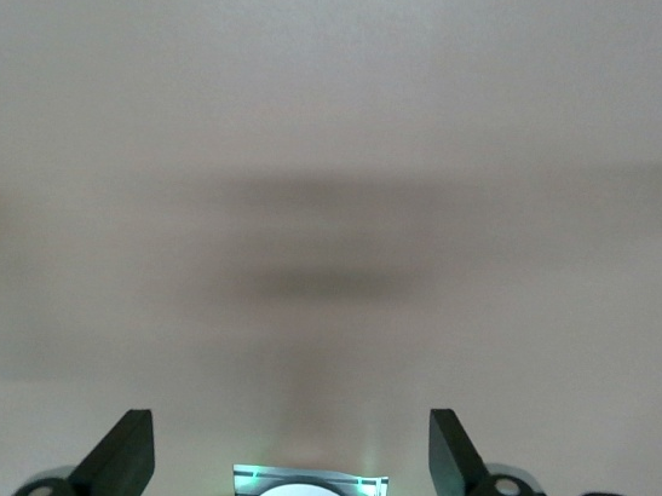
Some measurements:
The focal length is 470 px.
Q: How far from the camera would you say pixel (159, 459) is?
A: 588 millimetres.
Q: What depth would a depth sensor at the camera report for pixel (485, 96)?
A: 413 millimetres.
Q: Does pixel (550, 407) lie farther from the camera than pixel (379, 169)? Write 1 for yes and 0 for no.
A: 1
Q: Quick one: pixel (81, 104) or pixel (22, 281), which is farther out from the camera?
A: Pixel (22, 281).
